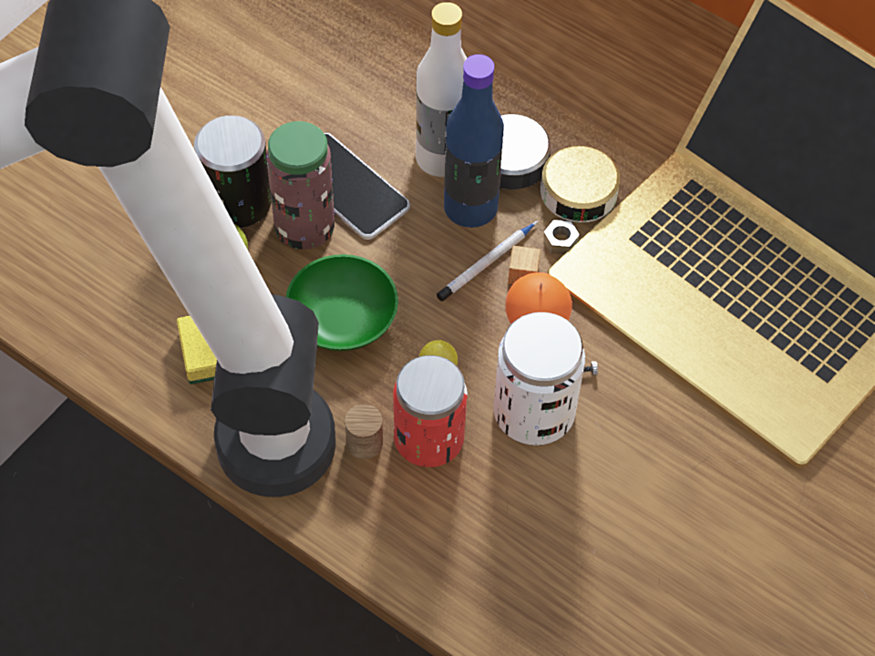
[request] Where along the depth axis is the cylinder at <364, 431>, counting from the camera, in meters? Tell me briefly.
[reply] About 1.65 m from the camera.
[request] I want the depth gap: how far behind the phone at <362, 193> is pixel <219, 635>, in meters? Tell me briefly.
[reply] Close to 0.52 m.
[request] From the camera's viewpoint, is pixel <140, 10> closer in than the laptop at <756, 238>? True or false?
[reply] true
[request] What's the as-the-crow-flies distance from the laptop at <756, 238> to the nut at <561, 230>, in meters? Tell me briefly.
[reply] About 0.21 m.
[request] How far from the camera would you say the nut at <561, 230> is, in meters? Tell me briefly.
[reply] Maybe 1.83 m.
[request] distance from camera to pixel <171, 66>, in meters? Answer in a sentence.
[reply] The depth is 1.95 m.
